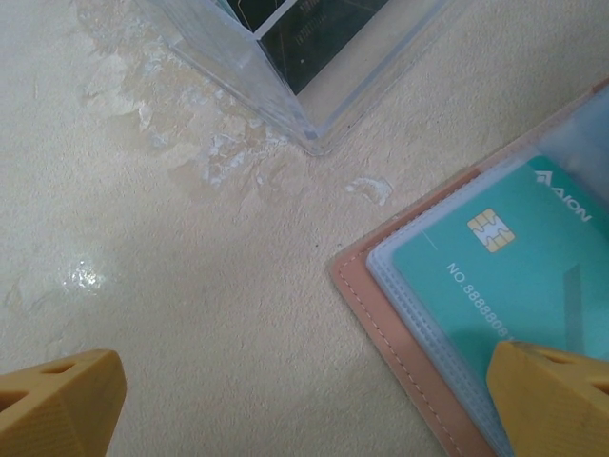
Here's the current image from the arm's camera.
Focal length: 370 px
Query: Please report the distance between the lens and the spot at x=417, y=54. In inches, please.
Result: 5.5 inches
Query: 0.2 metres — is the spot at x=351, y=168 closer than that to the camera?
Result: yes
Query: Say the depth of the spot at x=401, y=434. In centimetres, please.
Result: 10.4 centimetres
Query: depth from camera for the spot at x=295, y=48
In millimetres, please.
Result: 121 millimetres
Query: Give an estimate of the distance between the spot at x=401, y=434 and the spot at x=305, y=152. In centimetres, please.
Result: 9.6 centimetres
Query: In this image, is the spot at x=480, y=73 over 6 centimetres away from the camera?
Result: yes
